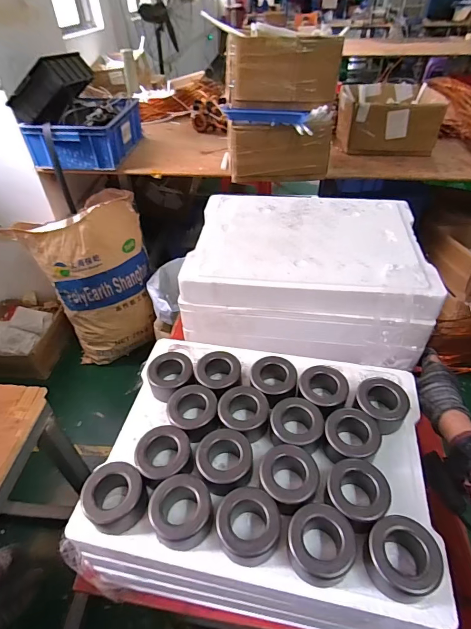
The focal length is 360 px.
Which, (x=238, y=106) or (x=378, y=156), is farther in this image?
(x=378, y=156)

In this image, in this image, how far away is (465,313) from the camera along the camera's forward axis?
131.5cm

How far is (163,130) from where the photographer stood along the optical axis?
156.7 centimetres

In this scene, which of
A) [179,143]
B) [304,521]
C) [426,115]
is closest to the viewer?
[304,521]

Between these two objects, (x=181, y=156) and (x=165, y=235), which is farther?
(x=165, y=235)

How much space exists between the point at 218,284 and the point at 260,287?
0.204ft

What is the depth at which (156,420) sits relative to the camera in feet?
1.57

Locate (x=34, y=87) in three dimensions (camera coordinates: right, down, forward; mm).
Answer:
(-608, -687, 1097)

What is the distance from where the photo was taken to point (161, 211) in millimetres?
2031

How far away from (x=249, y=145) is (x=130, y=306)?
30.03 inches

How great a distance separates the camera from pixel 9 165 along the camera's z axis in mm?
1507

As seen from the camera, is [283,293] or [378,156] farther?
[378,156]

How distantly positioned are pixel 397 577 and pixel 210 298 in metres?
0.39

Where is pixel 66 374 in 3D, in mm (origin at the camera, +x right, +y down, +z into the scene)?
(-727, 258, 1572)

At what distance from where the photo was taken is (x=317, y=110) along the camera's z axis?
102.8 centimetres

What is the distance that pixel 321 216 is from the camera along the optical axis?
2.148 ft

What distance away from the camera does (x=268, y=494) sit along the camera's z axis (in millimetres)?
372

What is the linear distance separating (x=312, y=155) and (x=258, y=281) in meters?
0.73

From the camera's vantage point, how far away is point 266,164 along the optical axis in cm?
113.6

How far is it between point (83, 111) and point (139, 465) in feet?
3.86

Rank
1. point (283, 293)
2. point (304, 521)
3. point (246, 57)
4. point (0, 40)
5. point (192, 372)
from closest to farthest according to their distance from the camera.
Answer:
point (304, 521) < point (192, 372) < point (283, 293) < point (246, 57) < point (0, 40)

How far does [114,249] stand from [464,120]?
4.885 feet

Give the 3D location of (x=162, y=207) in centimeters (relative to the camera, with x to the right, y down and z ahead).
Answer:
(-40.6, -59.2, 201.7)
